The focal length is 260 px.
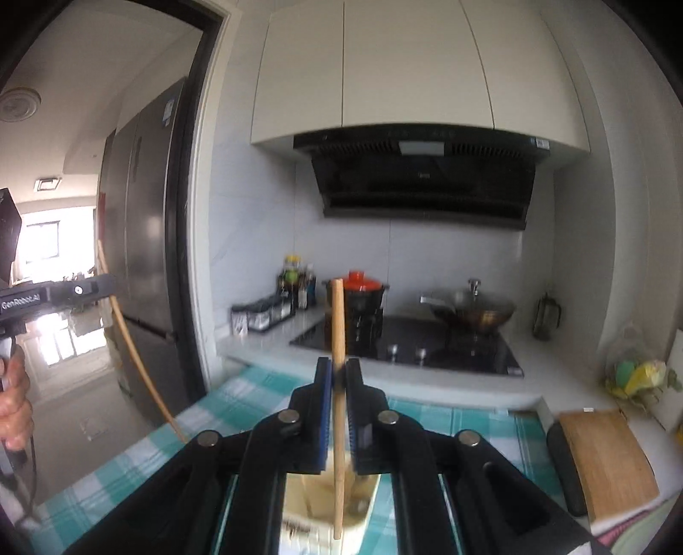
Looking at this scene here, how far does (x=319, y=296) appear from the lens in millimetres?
1312

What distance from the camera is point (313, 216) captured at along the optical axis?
125.4 cm

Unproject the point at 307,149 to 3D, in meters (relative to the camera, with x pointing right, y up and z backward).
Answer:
(-0.104, 0.529, -0.844)

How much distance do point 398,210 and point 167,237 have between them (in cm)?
89.7

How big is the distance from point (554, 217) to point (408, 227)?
0.712 meters

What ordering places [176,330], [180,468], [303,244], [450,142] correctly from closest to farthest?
1. [180,468]
2. [450,142]
3. [176,330]
4. [303,244]

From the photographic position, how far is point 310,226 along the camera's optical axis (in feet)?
4.158

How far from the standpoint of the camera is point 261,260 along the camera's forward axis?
1.073 m

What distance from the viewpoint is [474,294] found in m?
0.804

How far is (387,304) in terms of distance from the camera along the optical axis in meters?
1.207

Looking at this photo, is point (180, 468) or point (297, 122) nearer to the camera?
point (180, 468)

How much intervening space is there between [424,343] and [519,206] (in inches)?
25.92

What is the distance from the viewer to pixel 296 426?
0.243ft

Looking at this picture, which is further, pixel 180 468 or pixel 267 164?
pixel 267 164

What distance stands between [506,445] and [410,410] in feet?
0.866

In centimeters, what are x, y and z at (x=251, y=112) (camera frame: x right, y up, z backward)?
(-34.3, 73.2, -82.5)

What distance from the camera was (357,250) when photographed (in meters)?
1.214

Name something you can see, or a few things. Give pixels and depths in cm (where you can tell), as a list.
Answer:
- wooden cutting board (606, 457)
- wok (470, 312): 70.9 cm
- fridge (141, 239): 85.9 cm
